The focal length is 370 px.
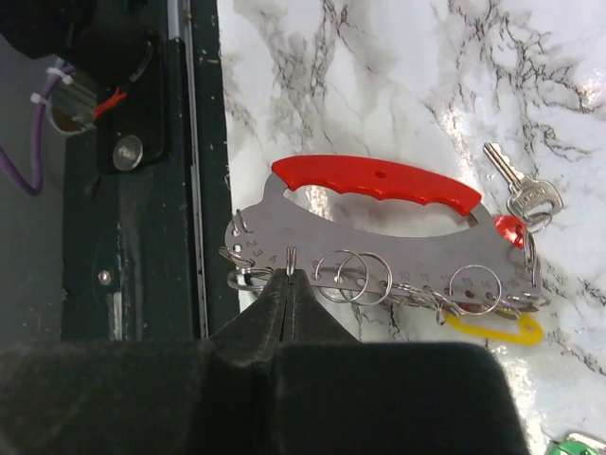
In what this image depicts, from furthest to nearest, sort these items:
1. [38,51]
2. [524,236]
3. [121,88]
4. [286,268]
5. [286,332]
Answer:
[121,88] → [38,51] → [524,236] → [286,268] → [286,332]

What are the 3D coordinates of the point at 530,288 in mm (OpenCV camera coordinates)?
(104, 27, 170)

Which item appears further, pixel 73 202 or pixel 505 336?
pixel 73 202

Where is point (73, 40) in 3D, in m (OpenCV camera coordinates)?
(-0.160, -0.130, 0.253)

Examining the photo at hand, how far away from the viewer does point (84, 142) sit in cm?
32.6

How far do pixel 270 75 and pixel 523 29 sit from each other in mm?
167

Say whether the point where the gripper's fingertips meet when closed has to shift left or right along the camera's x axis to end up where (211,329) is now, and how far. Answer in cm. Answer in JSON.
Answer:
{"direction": "left", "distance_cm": 6.0}

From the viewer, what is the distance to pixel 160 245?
0.928ft

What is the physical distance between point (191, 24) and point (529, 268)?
1.044ft

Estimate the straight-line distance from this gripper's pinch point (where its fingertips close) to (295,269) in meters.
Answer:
0.007

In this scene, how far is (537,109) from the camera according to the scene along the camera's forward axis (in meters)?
0.211

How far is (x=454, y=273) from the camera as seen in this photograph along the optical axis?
0.167 m

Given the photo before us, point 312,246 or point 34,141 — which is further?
point 34,141

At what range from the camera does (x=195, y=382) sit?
0.113 ft

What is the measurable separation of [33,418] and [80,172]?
0.346 metres

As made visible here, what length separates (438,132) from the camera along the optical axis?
0.746 ft

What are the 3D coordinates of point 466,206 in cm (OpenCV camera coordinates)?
(8.7, -1.3, 20.1)

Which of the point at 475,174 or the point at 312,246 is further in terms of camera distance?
the point at 475,174

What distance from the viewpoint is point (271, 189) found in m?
0.183

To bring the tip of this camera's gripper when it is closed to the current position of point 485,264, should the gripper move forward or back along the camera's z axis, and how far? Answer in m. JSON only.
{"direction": "forward", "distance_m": 0.025}

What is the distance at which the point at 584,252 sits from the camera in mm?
191

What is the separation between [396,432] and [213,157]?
27.7 centimetres

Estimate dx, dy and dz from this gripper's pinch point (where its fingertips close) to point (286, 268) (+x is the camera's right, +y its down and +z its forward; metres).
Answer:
(-0.001, -0.004, -0.003)

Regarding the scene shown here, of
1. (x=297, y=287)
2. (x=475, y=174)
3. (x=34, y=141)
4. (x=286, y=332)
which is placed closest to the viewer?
(x=286, y=332)

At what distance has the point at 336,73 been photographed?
0.847 ft

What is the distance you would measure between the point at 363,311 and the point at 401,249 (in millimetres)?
70
